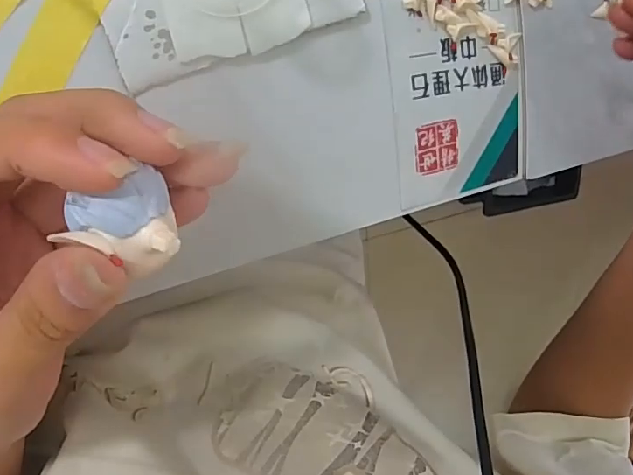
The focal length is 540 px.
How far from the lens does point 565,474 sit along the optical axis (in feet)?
0.81

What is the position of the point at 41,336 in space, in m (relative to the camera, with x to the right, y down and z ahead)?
(-0.061, 0.022, 0.108)

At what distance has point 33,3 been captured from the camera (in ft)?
0.46

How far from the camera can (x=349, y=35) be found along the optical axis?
0.19 metres

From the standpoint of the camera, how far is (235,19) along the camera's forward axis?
0.546ft

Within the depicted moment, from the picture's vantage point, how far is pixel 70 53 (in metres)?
0.15

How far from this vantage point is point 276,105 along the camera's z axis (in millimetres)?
193

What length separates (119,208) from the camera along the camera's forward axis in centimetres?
10.5

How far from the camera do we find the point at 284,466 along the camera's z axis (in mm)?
217

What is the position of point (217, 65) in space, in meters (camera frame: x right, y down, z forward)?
(-0.033, -0.059, 0.175)

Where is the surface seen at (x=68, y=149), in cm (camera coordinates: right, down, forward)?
(-4.7, -1.8, 9.5)

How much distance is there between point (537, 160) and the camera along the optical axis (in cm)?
25.1
